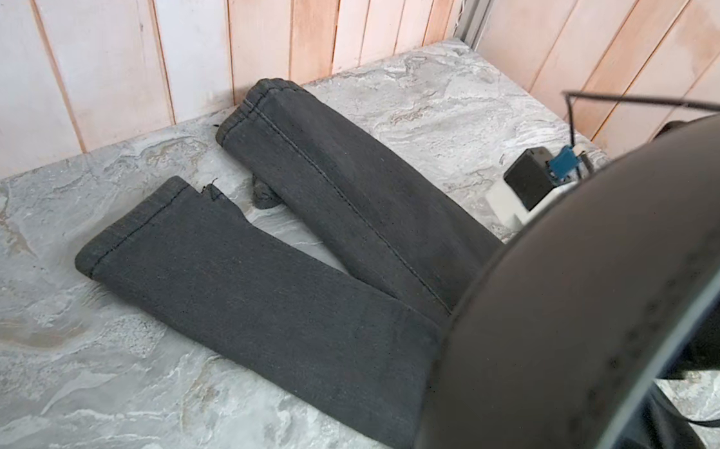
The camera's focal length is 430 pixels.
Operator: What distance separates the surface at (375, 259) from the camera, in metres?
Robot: The surface at (375, 259) sits about 0.367 metres away.
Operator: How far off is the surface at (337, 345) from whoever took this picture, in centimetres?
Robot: Depth: 32.2 centimetres.
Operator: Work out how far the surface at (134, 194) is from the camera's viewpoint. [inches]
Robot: Somewhere near 15.0 inches.
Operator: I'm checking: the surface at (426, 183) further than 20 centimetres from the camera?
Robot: yes
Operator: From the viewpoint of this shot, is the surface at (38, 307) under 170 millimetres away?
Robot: no
